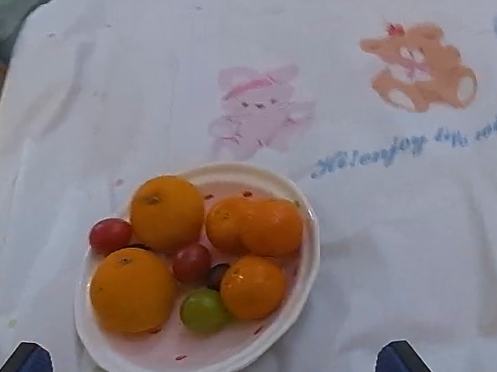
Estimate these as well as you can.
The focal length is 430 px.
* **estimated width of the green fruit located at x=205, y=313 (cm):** 3.1
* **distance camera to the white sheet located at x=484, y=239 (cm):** 23.8
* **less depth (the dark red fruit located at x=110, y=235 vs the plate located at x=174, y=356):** plate
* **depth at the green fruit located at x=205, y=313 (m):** 0.284
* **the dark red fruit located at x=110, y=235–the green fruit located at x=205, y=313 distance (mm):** 110
